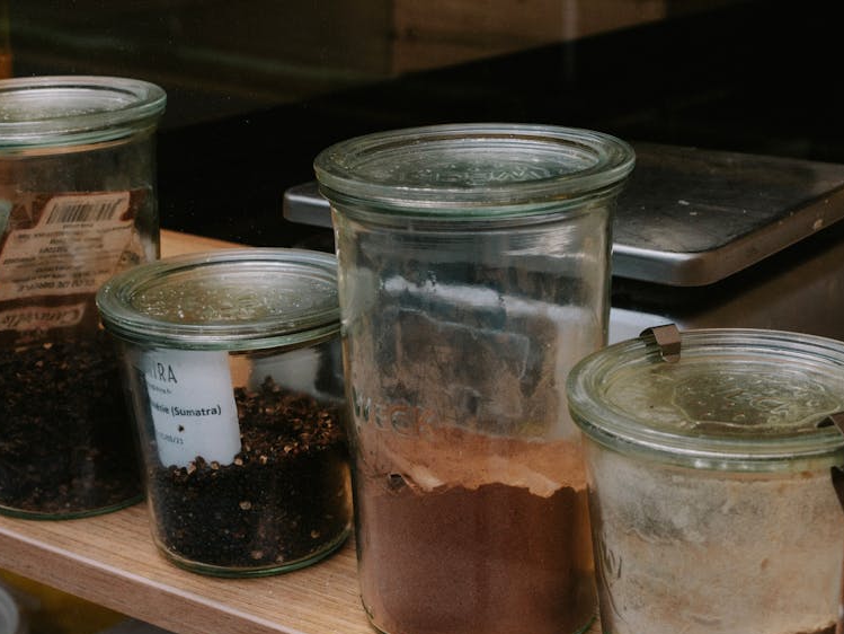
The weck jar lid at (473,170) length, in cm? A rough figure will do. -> about 11cm
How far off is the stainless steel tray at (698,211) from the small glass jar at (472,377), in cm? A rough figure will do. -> about 24cm
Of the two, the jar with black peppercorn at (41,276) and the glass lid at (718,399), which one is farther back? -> the jar with black peppercorn
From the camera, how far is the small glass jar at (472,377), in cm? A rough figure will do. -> about 64cm
